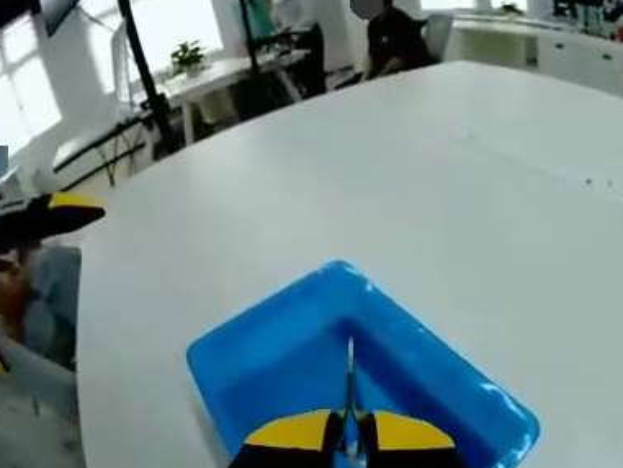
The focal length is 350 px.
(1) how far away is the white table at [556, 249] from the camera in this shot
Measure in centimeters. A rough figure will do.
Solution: The white table at [556, 249] sits 26 cm from the camera.
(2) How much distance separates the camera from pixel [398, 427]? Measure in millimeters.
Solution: Pixel [398, 427] appears at a camera distance of 87 mm.
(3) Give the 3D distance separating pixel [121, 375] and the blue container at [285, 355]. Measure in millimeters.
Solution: The segment joining pixel [121, 375] and the blue container at [285, 355] has a length of 157 mm.
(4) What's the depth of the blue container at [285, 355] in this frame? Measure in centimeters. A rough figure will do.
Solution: The depth of the blue container at [285, 355] is 24 cm.
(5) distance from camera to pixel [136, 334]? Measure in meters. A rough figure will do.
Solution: The estimated depth of pixel [136, 334] from the camera is 0.29 m.
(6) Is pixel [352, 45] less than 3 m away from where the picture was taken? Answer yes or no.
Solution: no
